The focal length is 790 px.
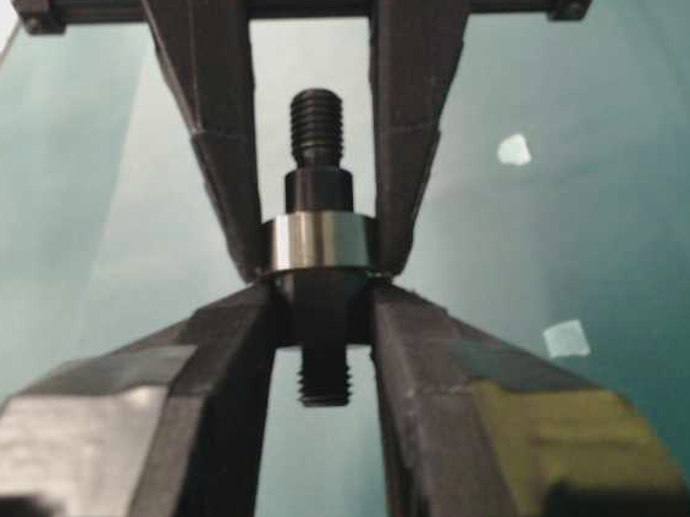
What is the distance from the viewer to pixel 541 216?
11.17 inches

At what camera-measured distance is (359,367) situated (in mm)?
266

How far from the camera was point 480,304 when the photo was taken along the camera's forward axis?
267 millimetres

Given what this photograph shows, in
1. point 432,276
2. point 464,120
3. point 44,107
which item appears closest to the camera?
point 432,276

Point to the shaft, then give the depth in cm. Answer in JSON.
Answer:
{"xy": [318, 335], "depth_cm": 15.9}

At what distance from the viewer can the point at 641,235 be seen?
26.4cm

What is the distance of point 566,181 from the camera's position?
291 millimetres

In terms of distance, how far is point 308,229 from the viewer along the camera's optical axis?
159mm

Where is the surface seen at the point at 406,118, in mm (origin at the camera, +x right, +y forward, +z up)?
(11, 145, 25)

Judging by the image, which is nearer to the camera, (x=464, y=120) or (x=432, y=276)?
(x=432, y=276)

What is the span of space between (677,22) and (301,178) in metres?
0.23

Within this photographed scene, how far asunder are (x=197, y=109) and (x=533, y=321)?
0.491 ft

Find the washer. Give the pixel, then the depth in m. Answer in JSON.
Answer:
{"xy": [316, 243], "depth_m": 0.158}

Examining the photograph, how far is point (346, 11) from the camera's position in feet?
0.54

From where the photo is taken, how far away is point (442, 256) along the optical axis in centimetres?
28.7

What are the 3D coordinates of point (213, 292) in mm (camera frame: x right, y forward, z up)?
(-52, 313, -13)

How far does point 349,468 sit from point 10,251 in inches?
8.74

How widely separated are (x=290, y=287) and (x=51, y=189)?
0.926ft

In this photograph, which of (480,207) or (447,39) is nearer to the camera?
(447,39)
